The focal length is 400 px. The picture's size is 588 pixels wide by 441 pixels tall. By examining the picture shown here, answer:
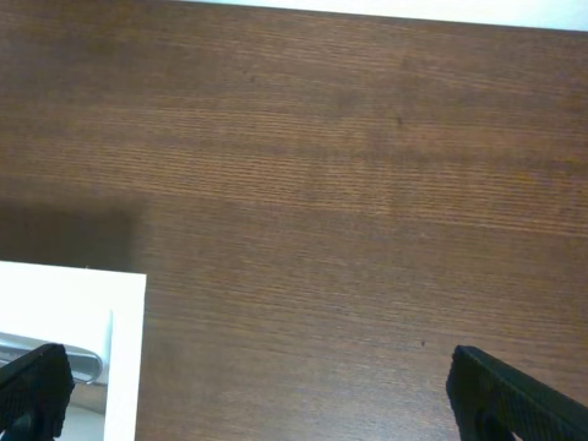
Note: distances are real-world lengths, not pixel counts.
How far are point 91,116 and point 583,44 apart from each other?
36.8 cm

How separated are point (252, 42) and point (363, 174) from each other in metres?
0.130

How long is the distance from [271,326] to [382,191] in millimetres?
125

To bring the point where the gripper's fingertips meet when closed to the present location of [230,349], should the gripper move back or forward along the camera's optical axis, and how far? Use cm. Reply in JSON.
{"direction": "forward", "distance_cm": 18.5}

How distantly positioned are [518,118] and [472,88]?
39mm

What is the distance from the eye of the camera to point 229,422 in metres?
0.275

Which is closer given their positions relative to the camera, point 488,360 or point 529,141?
point 488,360

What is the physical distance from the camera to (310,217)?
29.0 centimetres

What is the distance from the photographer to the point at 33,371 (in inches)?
2.99

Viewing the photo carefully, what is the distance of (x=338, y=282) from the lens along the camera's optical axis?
0.287 meters

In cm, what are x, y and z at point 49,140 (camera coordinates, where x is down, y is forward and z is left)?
(-6.1, 28.6, 18.7)

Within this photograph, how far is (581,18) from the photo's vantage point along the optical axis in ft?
0.992

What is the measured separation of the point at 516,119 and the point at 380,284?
0.510 ft

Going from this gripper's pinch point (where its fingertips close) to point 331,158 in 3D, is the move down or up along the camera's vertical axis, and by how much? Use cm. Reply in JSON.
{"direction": "up", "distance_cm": 8.0}

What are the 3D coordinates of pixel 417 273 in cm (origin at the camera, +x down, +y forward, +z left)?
(3.8, 29.0, -8.6)

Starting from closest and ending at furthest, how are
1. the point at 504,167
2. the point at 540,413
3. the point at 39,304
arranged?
the point at 540,413, the point at 39,304, the point at 504,167

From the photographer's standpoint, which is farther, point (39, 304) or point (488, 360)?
point (39, 304)

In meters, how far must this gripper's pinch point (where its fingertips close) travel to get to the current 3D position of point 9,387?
0.050

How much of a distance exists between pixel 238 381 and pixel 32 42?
30.4 centimetres

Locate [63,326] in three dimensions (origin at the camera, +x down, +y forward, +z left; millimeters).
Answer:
(77, 272, 167)

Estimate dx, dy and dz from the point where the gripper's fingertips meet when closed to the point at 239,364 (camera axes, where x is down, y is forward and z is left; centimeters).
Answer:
(6.7, 18.4, 2.9)

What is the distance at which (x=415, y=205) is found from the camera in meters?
0.294

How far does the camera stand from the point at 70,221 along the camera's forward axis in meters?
0.281

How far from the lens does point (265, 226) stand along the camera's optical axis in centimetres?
28.8

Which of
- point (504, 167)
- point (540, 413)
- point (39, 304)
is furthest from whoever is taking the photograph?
point (504, 167)

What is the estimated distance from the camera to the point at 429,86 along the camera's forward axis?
0.988 ft

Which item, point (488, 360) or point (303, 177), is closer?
point (488, 360)
